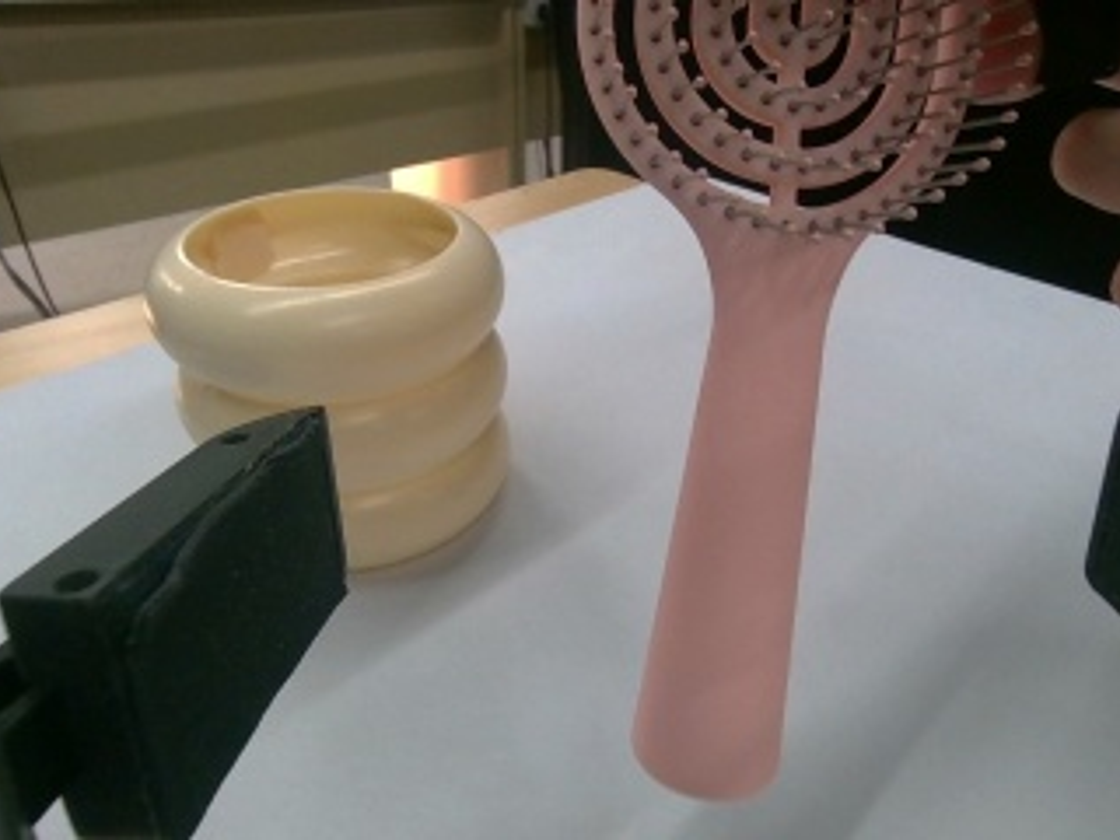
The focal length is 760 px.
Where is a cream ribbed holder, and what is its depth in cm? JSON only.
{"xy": [271, 316], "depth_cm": 19.7}
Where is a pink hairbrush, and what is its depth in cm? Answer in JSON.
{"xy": [778, 106], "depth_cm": 12.9}
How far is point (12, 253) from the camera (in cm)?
123.7
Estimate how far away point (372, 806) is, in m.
0.189
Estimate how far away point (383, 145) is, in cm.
162.0
